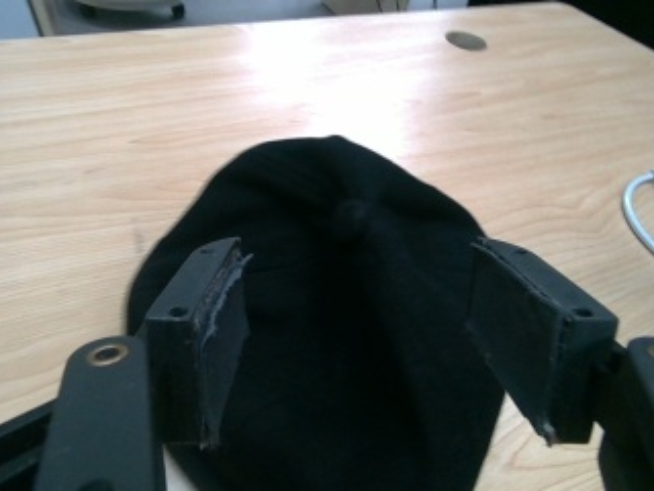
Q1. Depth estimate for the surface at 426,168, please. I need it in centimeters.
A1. 34.5 centimeters, roughly.

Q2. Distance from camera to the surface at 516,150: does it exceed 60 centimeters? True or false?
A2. False.

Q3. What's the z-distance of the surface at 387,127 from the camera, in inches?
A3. I'd estimate 14.8 inches.

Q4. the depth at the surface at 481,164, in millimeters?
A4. The surface at 481,164 sits about 358 millimeters away.

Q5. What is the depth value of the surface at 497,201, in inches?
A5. Its depth is about 13.0 inches.

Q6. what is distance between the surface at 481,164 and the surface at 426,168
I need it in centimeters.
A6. Looks like 4.9 centimeters.

